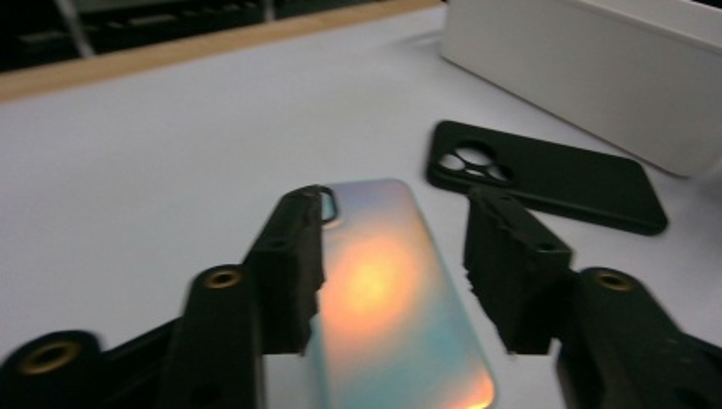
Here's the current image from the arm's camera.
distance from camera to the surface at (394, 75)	37 centimeters
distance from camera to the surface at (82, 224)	21 centimeters
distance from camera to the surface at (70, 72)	36 centimeters
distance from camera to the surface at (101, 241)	21 centimeters
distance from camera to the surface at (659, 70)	26 centimeters
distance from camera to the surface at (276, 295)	8 centimeters
